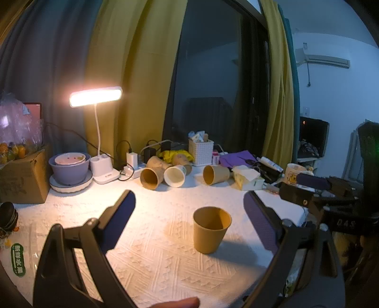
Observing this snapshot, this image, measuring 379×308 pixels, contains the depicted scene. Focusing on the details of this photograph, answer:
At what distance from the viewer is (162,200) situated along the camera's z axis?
40.7 cm

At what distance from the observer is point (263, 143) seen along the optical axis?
1154mm

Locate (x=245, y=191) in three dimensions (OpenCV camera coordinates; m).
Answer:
(0.205, 0.136, 0.477)

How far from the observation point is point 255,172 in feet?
1.584

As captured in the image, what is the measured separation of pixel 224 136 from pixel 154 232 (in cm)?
95.6

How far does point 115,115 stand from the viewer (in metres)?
0.491

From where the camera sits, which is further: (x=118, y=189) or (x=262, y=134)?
(x=262, y=134)

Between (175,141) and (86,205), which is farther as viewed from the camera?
(175,141)

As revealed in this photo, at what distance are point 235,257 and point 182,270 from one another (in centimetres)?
10.6

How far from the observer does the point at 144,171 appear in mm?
471

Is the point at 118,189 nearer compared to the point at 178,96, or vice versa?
the point at 118,189

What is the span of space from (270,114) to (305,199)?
115.8cm

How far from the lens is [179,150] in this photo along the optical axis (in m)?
0.719

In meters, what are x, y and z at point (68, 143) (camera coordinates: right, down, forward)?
(-0.460, -0.039, 0.417)

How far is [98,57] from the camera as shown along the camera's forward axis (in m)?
0.345

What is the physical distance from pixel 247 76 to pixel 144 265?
1.432 metres

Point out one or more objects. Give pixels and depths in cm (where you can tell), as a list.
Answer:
- brown paper cup [210, 228]
- white tablecloth [154, 248]: 23.5 cm

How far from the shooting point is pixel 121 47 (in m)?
0.382
